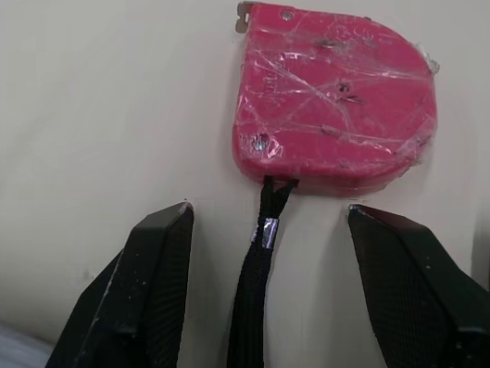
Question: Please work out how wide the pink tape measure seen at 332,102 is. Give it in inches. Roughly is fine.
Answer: Best guess: 2 in.

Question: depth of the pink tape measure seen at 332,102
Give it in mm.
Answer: I'd say 105 mm.

